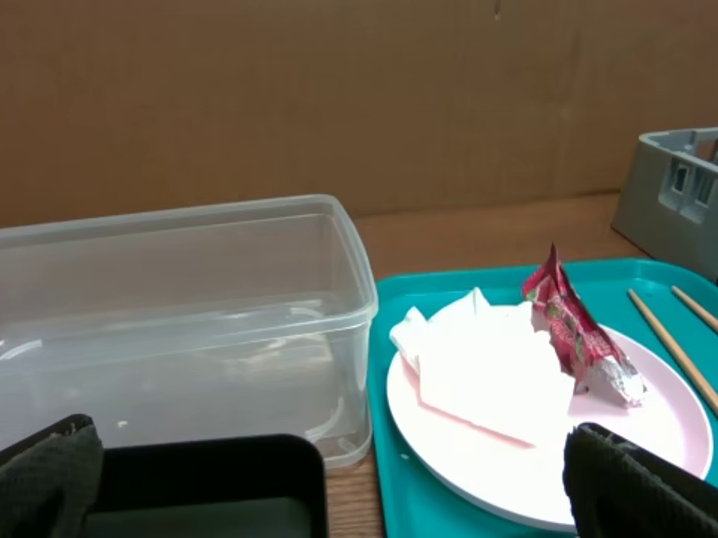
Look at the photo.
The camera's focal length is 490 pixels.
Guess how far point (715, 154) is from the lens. 54.2 centimetres.
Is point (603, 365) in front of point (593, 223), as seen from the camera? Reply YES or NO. YES.
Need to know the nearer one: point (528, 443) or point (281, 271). Point (528, 443).
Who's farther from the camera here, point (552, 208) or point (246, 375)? Point (552, 208).
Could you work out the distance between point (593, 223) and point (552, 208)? 5.5 centimetres.
